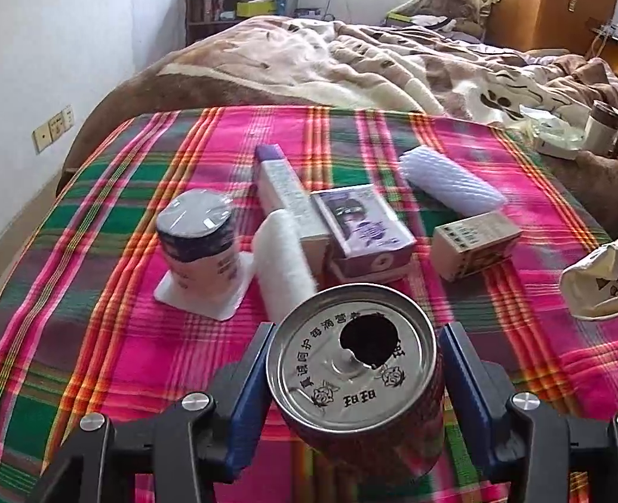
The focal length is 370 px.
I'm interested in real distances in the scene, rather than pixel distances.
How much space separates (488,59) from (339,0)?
4.767 ft

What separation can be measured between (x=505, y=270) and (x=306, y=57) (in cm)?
86.6

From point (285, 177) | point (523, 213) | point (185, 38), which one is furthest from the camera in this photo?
point (185, 38)

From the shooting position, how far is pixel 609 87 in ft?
3.142

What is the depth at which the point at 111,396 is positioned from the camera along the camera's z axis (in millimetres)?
179

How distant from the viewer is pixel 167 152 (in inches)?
14.87

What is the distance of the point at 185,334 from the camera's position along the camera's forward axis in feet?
0.709

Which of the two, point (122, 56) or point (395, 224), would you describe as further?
point (122, 56)

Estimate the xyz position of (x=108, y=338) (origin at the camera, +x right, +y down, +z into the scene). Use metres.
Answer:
(-0.131, 0.056, 0.209)

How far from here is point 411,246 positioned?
23.4 centimetres

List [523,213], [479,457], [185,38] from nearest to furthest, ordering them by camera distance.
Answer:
[479,457] < [523,213] < [185,38]

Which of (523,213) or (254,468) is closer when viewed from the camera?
(254,468)

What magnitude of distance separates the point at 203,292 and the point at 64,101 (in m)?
1.401

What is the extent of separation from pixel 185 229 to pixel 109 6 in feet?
5.524

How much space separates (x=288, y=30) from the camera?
49.19 inches

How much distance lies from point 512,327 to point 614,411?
9.7 cm

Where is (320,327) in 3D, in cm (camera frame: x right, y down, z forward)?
(0.3, 2.2, 10.7)

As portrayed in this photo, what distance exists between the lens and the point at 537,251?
0.277 metres

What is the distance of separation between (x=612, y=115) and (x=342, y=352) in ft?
2.906

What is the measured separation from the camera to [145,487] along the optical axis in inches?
5.56

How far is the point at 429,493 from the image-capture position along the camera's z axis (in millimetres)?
143

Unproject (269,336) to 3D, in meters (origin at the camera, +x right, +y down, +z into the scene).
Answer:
(-0.013, 0.026, 0.112)

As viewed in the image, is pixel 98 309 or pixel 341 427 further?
pixel 98 309
